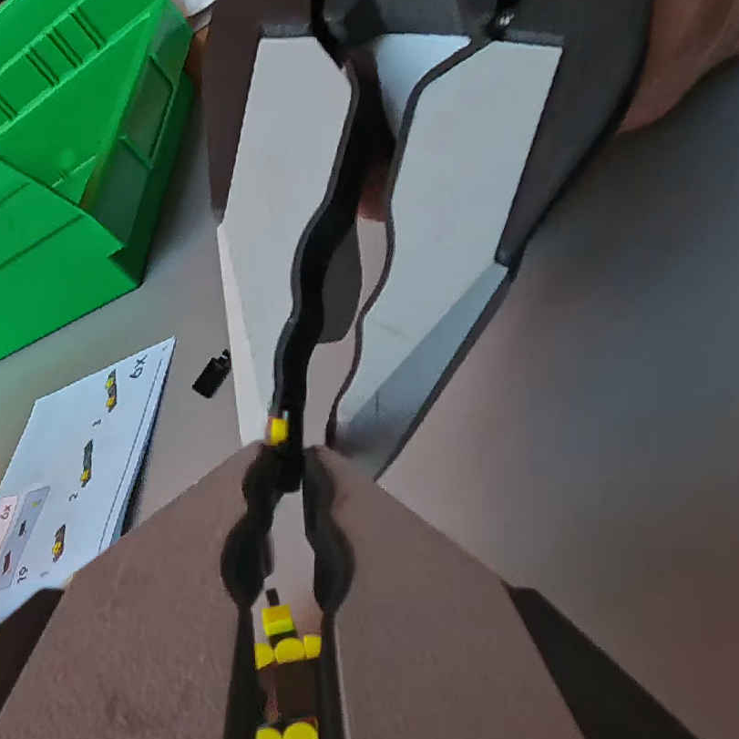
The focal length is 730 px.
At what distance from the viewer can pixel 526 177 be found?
0.156 m

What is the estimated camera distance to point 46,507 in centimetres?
31.6

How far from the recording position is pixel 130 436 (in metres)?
0.316

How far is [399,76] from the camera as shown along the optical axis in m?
0.187

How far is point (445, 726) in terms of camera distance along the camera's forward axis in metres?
0.071

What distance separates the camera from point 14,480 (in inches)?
13.75

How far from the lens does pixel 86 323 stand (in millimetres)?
416
